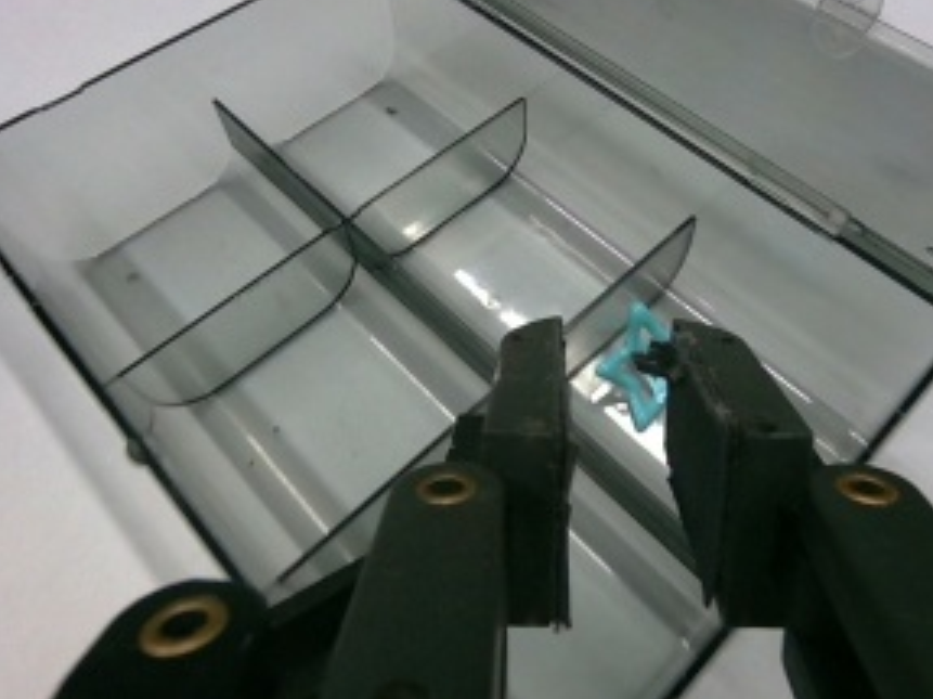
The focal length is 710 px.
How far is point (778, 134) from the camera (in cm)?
21.6
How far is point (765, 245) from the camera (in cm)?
19.5
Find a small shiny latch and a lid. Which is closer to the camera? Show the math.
Small shiny latch: at (853, 1), depth ≈ 24.9 cm
Lid: at (885, 141), depth ≈ 21.5 cm
Depths: 21.5 < 24.9
Closer to the camera: lid
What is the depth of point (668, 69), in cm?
23.2
